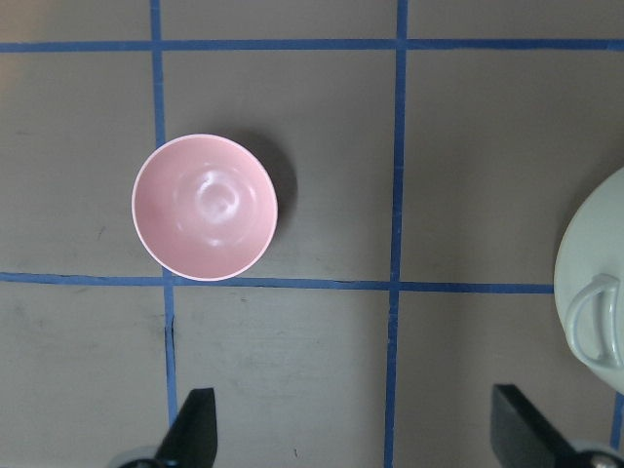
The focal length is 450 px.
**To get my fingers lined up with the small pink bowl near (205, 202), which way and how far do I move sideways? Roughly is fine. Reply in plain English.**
13 cm to the left, roughly.

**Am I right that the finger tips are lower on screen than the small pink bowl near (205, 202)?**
Yes.

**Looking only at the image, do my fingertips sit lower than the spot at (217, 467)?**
No.

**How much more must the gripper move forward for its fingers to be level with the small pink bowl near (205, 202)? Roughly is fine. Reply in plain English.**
31 cm or so.

